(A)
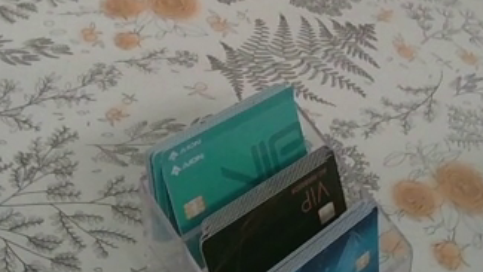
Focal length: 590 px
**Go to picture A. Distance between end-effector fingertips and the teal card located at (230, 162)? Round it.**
About 20cm

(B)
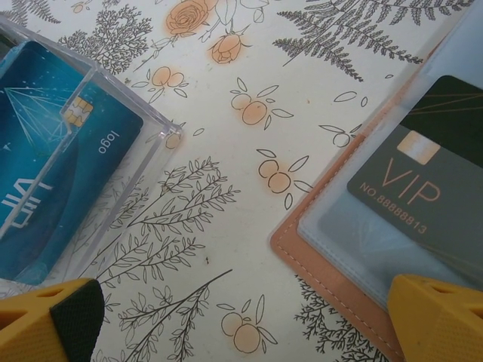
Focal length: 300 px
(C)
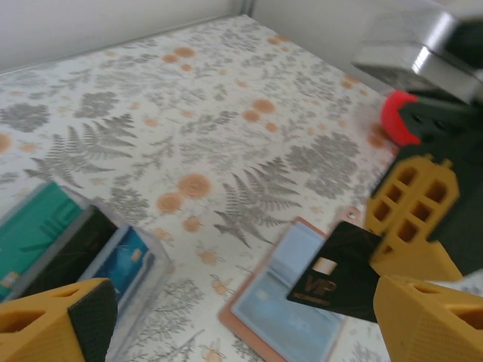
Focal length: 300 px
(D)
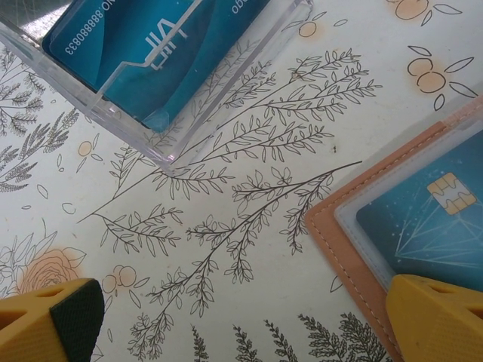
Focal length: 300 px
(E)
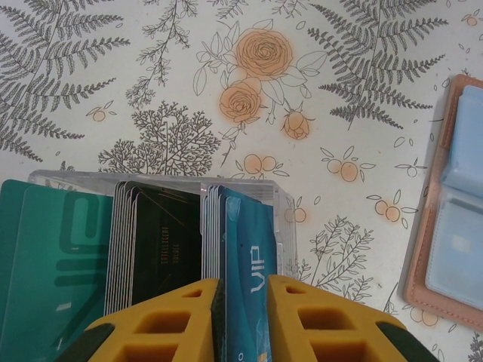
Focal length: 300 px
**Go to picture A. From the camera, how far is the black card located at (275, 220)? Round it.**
About 28cm

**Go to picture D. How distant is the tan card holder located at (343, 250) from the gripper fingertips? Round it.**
About 4cm

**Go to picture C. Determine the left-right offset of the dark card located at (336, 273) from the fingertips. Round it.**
Right 5cm

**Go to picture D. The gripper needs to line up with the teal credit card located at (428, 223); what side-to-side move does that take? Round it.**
Right 6cm

